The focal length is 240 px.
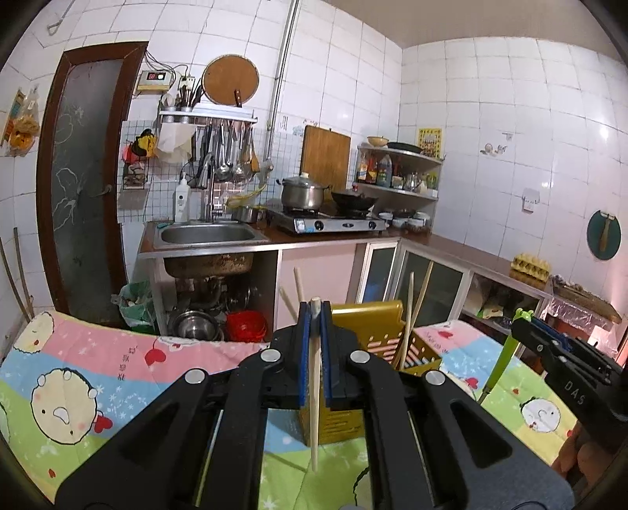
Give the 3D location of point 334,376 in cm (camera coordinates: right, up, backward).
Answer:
(0.6, -4.0, -6.8)

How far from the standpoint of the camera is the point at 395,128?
6.855ft

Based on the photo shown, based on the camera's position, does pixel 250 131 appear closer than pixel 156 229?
No

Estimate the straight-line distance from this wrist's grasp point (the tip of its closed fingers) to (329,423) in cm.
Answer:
17.6

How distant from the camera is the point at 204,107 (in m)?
1.11

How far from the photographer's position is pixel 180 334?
1034 millimetres

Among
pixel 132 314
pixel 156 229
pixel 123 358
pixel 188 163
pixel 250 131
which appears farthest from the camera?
pixel 250 131

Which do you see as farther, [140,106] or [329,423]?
[140,106]

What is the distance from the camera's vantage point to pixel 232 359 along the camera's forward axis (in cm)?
34.4

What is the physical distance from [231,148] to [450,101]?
6.090ft

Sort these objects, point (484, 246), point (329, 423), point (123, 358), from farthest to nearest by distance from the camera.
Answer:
point (484, 246) > point (123, 358) > point (329, 423)

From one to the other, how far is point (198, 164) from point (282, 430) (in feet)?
4.45

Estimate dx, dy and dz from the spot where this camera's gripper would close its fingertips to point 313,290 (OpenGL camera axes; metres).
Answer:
(-0.004, -0.192, -1.227)

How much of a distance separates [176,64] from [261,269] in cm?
133.1

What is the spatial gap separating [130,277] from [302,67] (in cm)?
183.3

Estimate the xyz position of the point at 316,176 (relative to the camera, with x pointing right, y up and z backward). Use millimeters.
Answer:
(21, 534, -1721)

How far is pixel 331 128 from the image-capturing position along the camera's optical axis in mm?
1690

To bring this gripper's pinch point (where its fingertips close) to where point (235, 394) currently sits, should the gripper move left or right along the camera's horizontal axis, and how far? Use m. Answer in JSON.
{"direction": "left", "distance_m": 0.021}

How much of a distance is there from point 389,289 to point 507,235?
102.9cm

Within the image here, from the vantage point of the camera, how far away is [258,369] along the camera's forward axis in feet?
0.22

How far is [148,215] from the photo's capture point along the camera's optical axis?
1161mm

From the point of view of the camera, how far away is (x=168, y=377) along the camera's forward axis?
274 millimetres

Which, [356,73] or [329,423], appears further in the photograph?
[356,73]

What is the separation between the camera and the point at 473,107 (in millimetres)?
1431

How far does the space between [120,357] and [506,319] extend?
1.62 metres

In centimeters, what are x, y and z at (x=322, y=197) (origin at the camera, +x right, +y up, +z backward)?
(5.0, 29.4, -135.6)

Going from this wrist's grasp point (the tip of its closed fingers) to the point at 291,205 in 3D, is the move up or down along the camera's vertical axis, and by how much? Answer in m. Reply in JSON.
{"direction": "up", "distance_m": 0.278}
